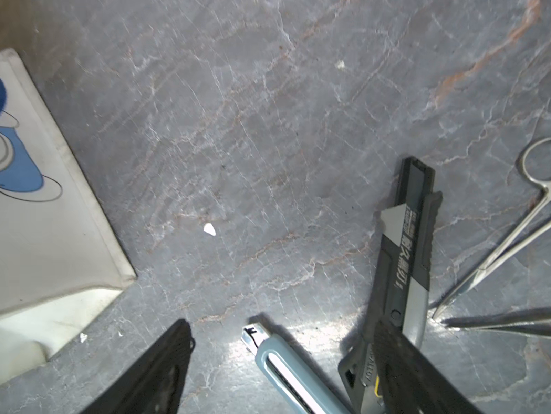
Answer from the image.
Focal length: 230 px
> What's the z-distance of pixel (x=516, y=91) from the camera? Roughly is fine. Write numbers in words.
Fourteen centimetres.
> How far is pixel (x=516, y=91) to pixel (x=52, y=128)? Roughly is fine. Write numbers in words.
Forty-two centimetres.
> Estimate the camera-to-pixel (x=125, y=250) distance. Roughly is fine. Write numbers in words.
Twenty-three centimetres.
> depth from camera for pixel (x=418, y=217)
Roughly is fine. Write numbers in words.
Fifteen centimetres.
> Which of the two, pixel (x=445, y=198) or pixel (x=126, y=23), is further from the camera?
Pixel (x=126, y=23).
